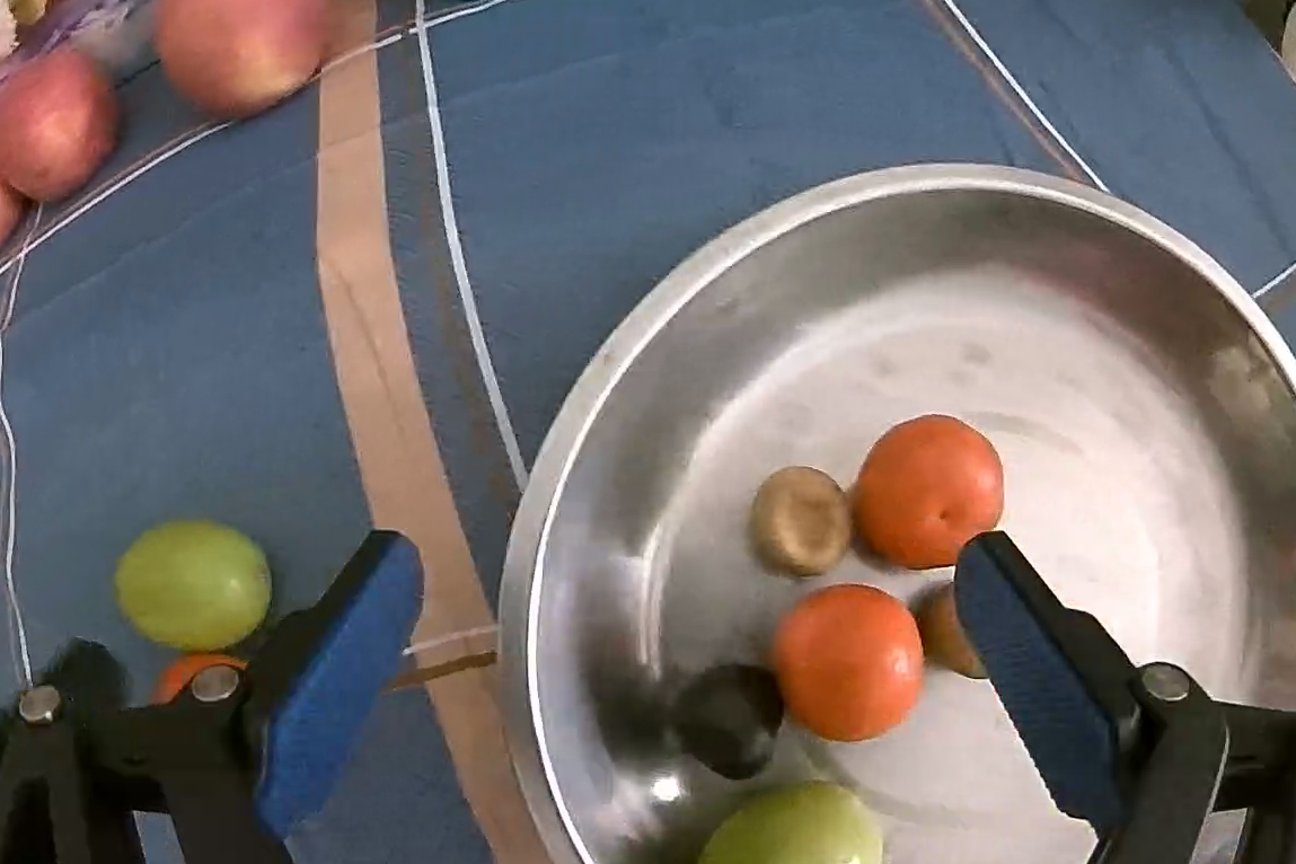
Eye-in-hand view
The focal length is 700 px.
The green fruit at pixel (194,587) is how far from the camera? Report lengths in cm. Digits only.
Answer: 14.3
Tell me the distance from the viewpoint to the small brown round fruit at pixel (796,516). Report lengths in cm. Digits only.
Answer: 15.4
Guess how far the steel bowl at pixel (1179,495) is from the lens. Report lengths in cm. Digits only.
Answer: 16.5
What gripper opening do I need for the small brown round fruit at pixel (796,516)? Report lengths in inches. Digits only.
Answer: 0.9
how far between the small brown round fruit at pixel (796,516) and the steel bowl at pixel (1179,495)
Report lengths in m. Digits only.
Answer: 0.122
